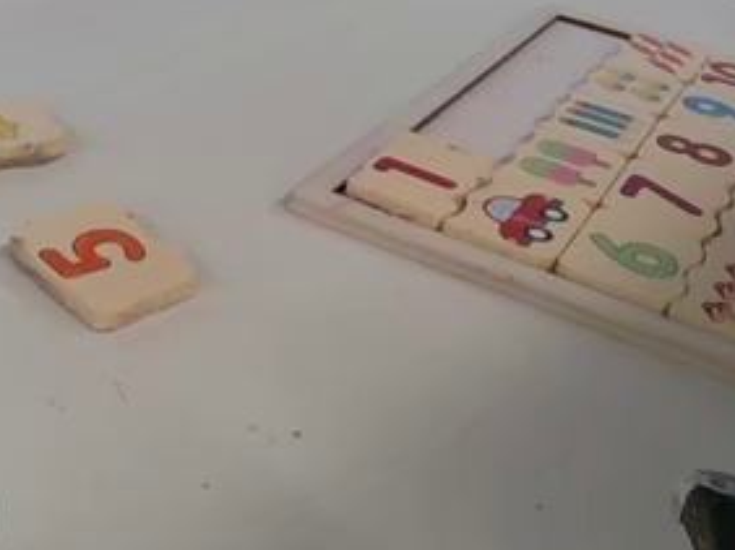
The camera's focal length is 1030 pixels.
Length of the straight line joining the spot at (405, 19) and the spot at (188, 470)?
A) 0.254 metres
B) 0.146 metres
A
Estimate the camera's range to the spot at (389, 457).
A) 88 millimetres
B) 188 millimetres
B
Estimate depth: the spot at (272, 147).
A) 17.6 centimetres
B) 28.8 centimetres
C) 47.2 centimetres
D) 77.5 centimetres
B
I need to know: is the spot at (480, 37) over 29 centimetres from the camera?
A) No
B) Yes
B
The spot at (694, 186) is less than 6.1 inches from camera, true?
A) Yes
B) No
B
